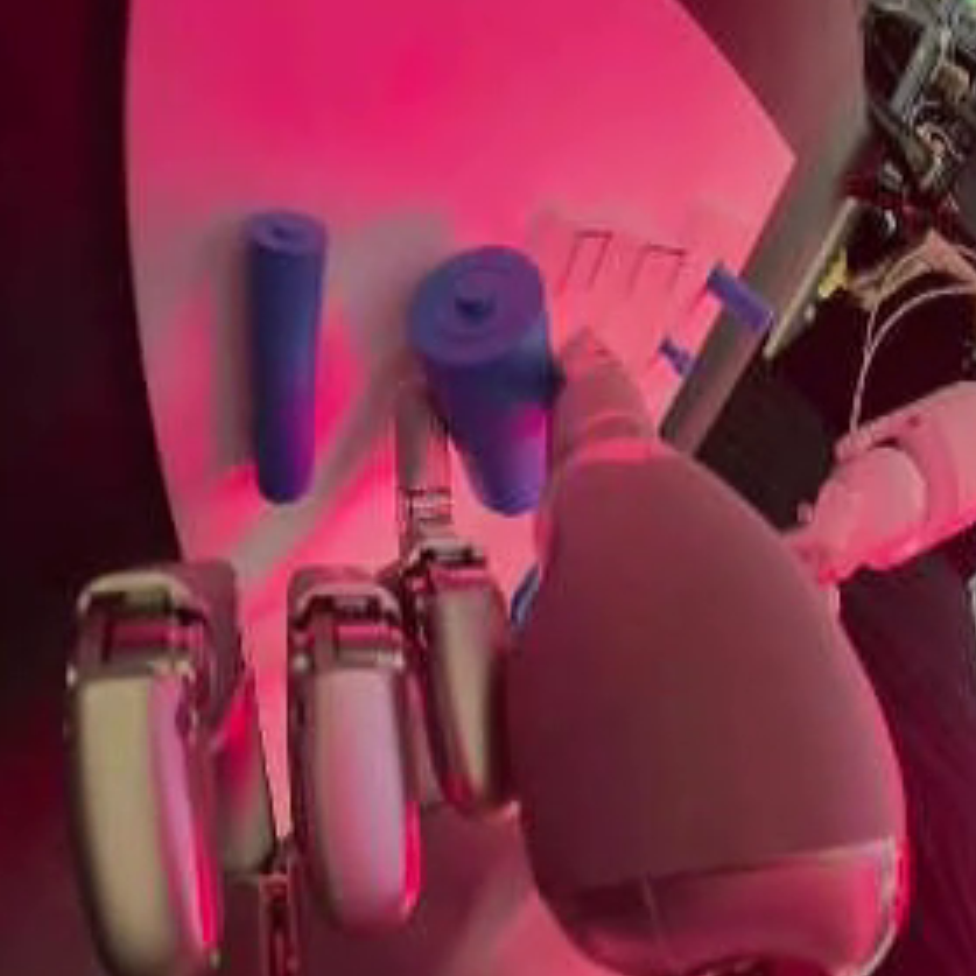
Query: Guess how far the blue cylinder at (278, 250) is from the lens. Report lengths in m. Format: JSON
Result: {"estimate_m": 0.065}
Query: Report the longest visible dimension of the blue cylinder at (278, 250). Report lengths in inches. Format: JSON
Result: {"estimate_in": 1.9}
